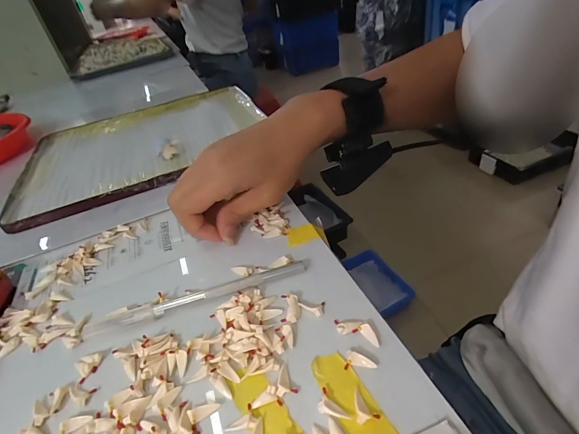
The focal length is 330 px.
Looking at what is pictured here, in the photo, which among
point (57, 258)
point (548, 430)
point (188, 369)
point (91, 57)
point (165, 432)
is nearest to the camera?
point (165, 432)

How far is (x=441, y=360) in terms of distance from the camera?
38.3 cm

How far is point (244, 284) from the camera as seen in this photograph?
22.5 centimetres

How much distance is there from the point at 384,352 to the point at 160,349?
130 mm

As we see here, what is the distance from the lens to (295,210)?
0.29m

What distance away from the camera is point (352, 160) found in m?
0.30

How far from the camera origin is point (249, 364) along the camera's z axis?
18.5 centimetres

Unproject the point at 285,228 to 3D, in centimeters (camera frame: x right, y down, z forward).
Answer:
(-0.3, 1.0, 27.0)

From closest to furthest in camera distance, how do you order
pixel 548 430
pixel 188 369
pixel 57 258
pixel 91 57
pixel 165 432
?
pixel 165 432 → pixel 188 369 → pixel 548 430 → pixel 57 258 → pixel 91 57

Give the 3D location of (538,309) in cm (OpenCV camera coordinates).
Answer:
(17.1, 6.4, 22.8)

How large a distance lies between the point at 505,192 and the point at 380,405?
62.41 inches

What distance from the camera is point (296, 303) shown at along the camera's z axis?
20.8cm

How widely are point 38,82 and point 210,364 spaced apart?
936 millimetres

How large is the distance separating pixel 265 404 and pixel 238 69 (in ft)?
4.18

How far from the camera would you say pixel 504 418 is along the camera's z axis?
0.28m

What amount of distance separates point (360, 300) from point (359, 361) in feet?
0.14

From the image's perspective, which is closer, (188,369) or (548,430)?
(188,369)

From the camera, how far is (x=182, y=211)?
9.37 inches

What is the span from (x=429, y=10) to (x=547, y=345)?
1759 millimetres

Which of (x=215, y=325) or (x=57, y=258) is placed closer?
(x=215, y=325)

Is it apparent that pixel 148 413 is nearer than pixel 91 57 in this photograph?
Yes

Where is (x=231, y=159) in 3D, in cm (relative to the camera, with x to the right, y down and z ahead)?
(-4.1, -4.0, 23.1)

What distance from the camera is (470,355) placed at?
0.32 metres
